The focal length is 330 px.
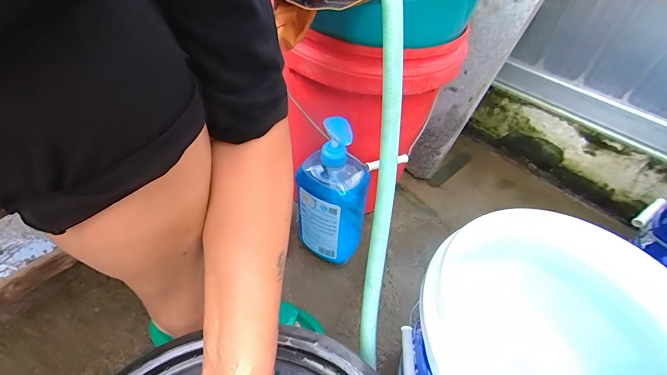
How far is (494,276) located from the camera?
48.0 centimetres

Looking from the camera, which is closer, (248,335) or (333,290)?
(248,335)

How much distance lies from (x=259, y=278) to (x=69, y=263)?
1.573ft

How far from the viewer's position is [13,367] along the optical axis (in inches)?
18.79

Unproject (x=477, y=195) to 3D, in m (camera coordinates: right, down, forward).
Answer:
(0.345, 0.020, 0.790)

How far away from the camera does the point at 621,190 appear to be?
0.740 metres

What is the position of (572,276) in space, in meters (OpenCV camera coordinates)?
(0.303, 0.112, 0.417)

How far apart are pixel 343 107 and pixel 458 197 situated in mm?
426

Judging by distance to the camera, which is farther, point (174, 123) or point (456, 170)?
point (456, 170)

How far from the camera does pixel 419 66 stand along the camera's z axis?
43.2cm

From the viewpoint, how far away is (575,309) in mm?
425

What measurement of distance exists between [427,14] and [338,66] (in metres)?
0.202

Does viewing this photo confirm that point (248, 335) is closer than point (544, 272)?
Yes

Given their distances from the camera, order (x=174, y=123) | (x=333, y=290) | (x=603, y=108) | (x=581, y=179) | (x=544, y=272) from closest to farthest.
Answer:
(x=174, y=123) < (x=544, y=272) < (x=333, y=290) < (x=603, y=108) < (x=581, y=179)

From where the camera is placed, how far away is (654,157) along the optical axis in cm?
67.9

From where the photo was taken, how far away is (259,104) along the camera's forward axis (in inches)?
10.24

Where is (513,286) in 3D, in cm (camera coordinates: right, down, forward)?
(26.0, 14.3, 47.6)

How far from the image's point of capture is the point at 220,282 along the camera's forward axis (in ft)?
0.882

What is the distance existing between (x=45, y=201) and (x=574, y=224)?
49.1 centimetres

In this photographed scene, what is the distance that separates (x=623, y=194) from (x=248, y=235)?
0.856m

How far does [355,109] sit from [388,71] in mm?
153

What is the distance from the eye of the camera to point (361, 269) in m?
0.620

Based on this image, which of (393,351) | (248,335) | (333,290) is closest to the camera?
(248,335)
